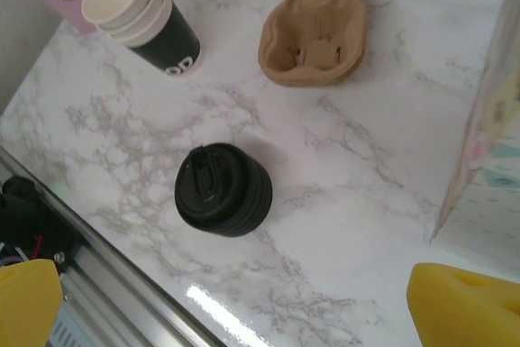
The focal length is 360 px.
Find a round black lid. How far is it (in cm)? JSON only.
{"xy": [212, 180], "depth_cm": 33.4}
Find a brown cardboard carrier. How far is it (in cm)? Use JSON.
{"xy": [313, 42], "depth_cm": 39.8}
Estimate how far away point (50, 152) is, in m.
0.553
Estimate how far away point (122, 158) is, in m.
0.482
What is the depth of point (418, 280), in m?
0.089
